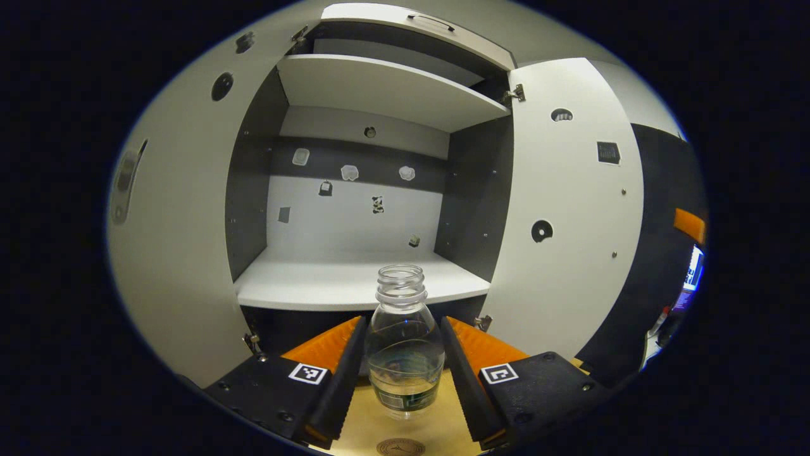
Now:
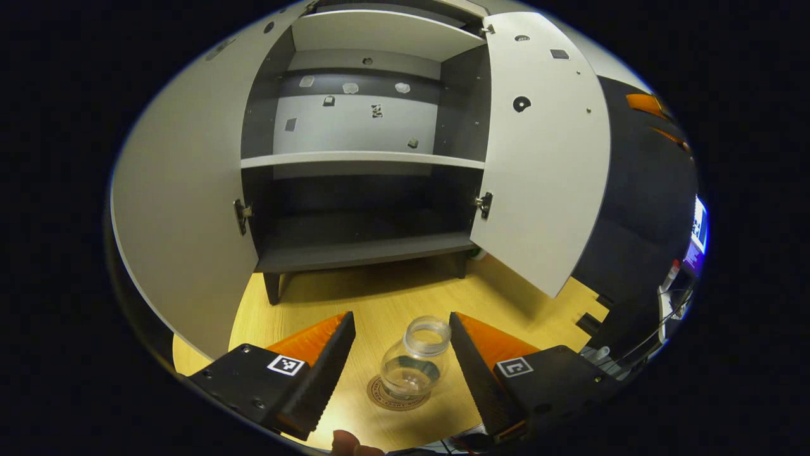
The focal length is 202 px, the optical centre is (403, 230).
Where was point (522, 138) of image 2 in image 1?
[533, 272]
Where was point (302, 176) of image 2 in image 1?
hidden
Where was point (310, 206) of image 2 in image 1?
hidden
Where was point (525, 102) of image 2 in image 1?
[546, 230]
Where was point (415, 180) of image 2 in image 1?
hidden
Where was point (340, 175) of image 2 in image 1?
hidden
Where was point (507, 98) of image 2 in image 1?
[525, 220]
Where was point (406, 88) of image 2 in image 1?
[411, 174]
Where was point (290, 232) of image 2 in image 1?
[289, 337]
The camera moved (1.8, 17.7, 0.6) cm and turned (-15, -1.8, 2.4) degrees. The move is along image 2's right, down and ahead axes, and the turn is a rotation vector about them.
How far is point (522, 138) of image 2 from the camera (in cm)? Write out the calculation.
Match in image 1: (533, 272)
Lens distortion: too large to triangulate
Depth: about 27.0 cm
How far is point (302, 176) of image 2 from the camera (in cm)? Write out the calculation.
Match in image 1: hidden, so can't triangulate
Depth: about 47.5 cm
